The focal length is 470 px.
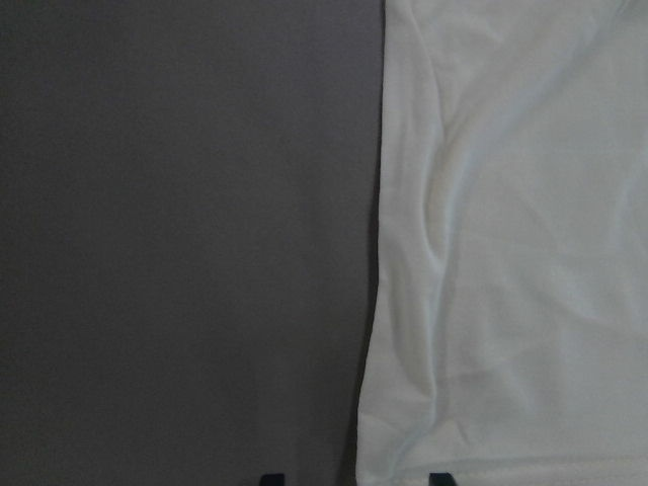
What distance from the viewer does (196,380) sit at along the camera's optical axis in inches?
5.99

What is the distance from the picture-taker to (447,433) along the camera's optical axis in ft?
0.557

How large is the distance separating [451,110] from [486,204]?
3.5 cm

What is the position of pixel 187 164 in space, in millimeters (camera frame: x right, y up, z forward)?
(-43, 25, 147)

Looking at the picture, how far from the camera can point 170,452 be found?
152 millimetres

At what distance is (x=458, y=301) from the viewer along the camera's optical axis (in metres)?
0.167

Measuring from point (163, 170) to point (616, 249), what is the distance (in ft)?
0.544

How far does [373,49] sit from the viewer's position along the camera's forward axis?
155 mm

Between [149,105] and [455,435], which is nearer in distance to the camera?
[149,105]

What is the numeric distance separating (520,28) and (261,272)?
123mm

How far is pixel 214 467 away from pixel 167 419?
0.023m

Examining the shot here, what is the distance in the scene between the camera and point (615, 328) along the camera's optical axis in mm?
181

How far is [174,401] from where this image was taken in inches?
5.96

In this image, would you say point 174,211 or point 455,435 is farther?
point 455,435

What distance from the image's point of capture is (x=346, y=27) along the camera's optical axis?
0.502 feet

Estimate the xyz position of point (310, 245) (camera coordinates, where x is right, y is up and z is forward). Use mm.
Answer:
(-5, 0, 156)

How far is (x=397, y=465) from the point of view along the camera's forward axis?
6.51 inches

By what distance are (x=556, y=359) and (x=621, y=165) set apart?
0.077 m

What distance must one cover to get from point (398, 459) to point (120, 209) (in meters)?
0.125

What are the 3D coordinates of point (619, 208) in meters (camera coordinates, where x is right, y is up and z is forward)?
(0.111, 0.014, 0.178)

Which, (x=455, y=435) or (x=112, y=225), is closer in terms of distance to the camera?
(x=112, y=225)
